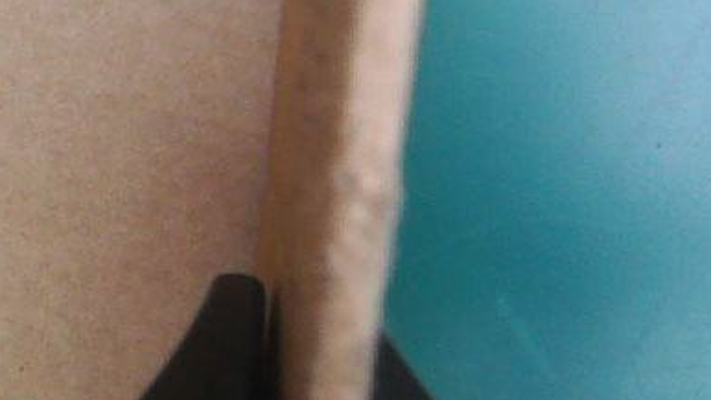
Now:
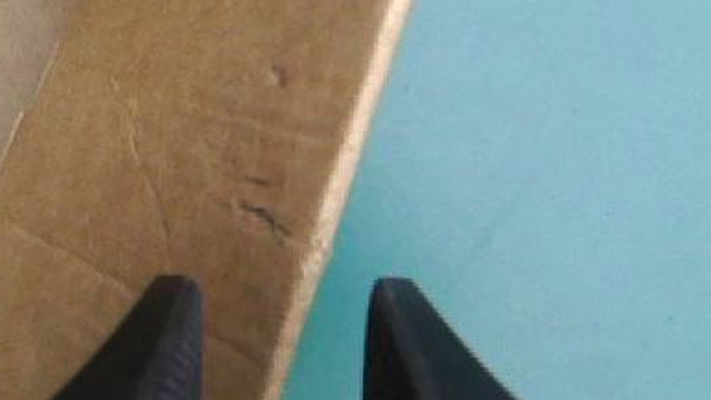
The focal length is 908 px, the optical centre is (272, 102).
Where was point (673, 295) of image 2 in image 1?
out of view
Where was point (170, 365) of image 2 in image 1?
on the gripper
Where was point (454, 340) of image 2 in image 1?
on the gripper
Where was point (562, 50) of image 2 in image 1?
out of view
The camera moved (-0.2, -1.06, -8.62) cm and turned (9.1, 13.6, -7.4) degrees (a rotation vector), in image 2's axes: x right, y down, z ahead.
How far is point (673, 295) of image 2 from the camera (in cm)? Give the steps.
Same point in image 1: out of view, so can't triangulate
Depth by eye ≈ 24.5 cm
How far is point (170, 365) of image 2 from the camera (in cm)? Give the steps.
Same point in image 1: it moves with the camera, so can't triangulate
Depth by eye ≈ 9.4 cm
